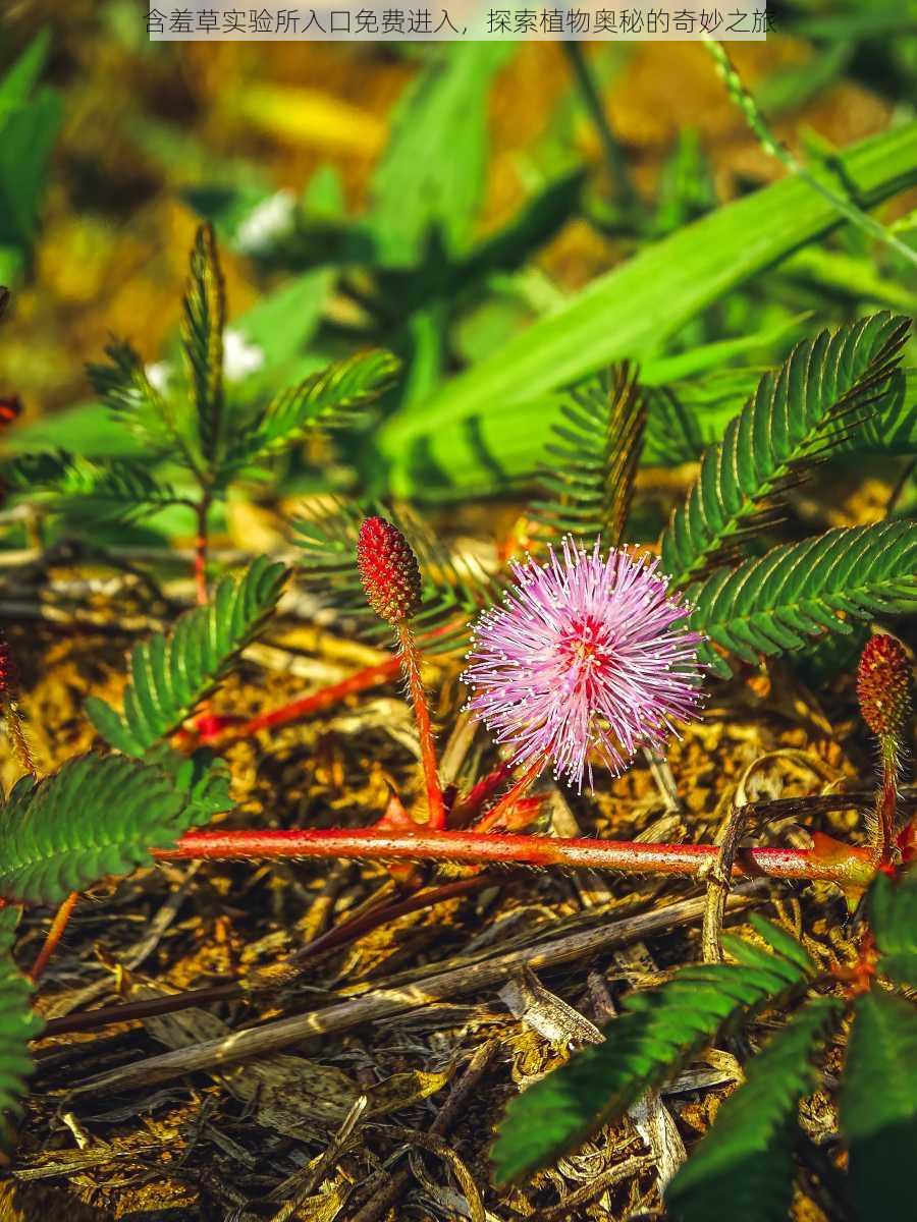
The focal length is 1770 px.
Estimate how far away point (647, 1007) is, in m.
0.124
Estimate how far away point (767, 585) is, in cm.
14.5
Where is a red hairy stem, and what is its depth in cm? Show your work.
Location: (530, 853)
Endpoints: (153, 853), (872, 863)
Size in the image = sqrt((872 - 153)^2 + (863 - 853)^2) = 719 px
True size: about 5.8 cm
Depth = focal length * true size / size in the image = 1770 * 5.8 / 719 = 14.3 cm
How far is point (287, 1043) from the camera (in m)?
0.150
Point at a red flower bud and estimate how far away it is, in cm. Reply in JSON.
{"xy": [387, 570], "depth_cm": 13.8}
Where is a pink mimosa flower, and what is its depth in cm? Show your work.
Location: (583, 662)
Endpoints: (485, 723), (681, 601)
Size in the image = sqrt((681 - 485)^2 + (723 - 601)^2) = 231 px
True size: about 1.8 cm
Depth = focal length * true size / size in the image = 1770 * 1.8 / 231 = 13.8 cm
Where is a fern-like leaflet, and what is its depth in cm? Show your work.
Location: (642, 1051)
Endpoints: (493, 1159), (796, 943)
Size in the image = sqrt((796 - 493)^2 + (1159 - 943)^2) = 372 px
True size: about 2.5 cm
Depth = focal length * true size / size in the image = 1770 * 2.5 / 372 = 11.9 cm
